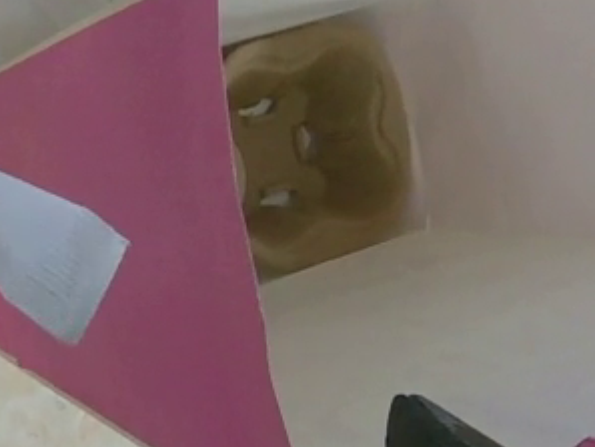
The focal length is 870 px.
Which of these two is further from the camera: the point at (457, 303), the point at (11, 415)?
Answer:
point at (11, 415)
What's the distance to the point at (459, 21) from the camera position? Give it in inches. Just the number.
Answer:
15.6
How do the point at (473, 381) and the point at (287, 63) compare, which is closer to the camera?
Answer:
point at (473, 381)
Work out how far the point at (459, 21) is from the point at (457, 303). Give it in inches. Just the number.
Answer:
5.7
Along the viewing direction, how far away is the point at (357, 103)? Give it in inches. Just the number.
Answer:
17.5
